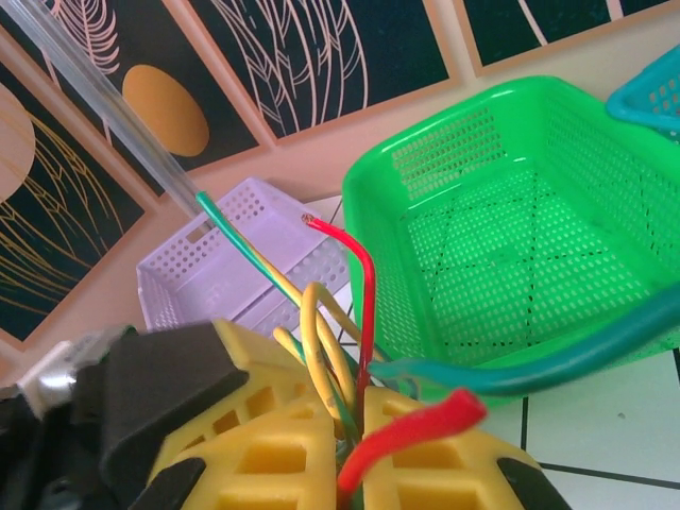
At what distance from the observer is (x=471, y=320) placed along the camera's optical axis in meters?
0.399

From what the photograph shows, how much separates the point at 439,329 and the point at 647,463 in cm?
18.6

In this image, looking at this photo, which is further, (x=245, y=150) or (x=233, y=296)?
(x=245, y=150)

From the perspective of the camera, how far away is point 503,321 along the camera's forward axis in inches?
15.07

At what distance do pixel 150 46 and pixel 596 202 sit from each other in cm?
67.7

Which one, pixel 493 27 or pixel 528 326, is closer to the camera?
pixel 528 326

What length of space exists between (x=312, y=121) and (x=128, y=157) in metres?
0.390

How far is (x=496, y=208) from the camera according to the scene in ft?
1.620

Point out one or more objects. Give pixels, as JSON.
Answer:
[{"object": "red wire", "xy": [367, 303]}, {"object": "green-yellow wire", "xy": [244, 247]}]

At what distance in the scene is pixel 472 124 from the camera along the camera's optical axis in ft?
1.709

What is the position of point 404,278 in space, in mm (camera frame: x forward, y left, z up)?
(463, -71, -21)

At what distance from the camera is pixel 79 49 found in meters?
0.713

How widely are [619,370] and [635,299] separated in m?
0.065

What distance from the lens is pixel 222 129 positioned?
2.448ft

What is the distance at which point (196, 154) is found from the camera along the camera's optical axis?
81.6 centimetres

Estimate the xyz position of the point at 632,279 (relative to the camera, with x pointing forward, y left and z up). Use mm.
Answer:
(348, -245, -17)

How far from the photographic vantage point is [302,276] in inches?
19.23

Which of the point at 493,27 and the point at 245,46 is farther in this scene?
the point at 245,46
